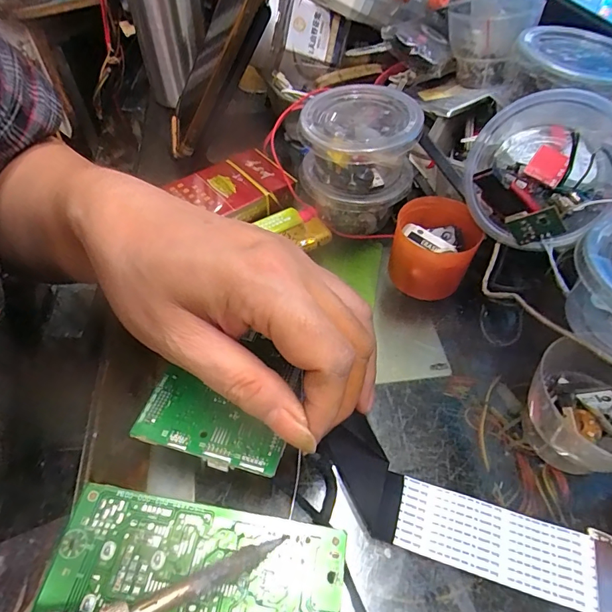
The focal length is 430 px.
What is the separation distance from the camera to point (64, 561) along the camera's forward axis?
166 mm

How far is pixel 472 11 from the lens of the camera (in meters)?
0.30

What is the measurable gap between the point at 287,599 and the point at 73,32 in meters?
0.84

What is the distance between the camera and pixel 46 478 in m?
0.32

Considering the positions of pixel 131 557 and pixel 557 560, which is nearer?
pixel 131 557

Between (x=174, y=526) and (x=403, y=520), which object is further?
(x=403, y=520)

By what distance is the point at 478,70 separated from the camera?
0.32m

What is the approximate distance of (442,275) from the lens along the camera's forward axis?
26.5cm

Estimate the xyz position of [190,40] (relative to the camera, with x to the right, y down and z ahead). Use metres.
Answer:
(-0.107, -0.246, 0.399)

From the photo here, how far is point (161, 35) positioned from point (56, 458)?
1.199 feet

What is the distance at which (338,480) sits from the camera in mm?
206

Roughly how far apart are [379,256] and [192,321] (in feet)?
0.67

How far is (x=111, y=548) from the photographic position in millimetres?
169

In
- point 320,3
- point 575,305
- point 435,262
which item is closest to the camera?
point 575,305

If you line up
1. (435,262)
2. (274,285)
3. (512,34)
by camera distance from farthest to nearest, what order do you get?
1. (512,34)
2. (435,262)
3. (274,285)

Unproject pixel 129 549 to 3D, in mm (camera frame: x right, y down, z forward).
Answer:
(-70, 96, 170)

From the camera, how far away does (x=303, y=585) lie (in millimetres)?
168

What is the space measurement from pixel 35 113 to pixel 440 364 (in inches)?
12.90

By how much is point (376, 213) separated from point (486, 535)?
21.1 cm

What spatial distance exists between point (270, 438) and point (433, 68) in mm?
278

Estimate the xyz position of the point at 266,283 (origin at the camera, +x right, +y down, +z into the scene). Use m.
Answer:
(-0.015, -0.009, 0.165)

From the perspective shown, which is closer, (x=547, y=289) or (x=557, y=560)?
(x=557, y=560)

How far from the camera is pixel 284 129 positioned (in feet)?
1.24
